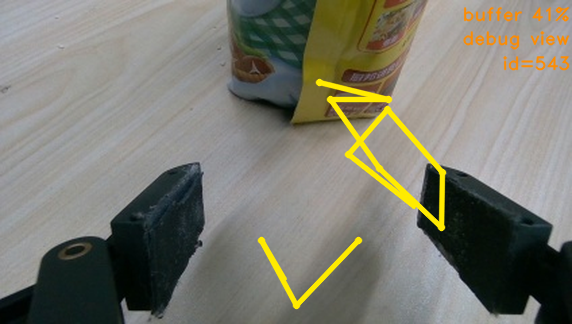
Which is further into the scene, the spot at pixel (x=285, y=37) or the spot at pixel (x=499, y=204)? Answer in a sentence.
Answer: Of the spot at pixel (x=285, y=37) and the spot at pixel (x=499, y=204), the one with the larger depth is the spot at pixel (x=285, y=37).
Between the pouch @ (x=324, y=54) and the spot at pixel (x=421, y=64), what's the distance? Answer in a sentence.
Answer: Going straight from the pouch @ (x=324, y=54) to the spot at pixel (x=421, y=64) covers 8.7cm.
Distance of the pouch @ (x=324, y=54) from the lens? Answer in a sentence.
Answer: From the lens, the pouch @ (x=324, y=54) is about 11.0cm away.
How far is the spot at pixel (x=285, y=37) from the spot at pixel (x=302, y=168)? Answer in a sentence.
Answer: The segment joining the spot at pixel (x=285, y=37) and the spot at pixel (x=302, y=168) has a length of 5.4cm.
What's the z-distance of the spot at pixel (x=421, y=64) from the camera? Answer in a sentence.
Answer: The camera is separated from the spot at pixel (x=421, y=64) by 16.7cm.
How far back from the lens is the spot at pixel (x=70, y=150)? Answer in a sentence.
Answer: The z-distance from the camera to the spot at pixel (x=70, y=150) is 12.5cm.
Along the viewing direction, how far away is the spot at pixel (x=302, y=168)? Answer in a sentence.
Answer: From the viewpoint of this photo, the spot at pixel (x=302, y=168) is 12.9cm away.
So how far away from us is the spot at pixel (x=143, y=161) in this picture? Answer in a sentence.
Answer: In camera coordinates, the spot at pixel (x=143, y=161) has a depth of 12.5cm.
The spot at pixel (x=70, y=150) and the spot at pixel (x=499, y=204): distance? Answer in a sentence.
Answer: Measured in 3D, the distance from the spot at pixel (x=70, y=150) to the spot at pixel (x=499, y=204) is 15.5cm.
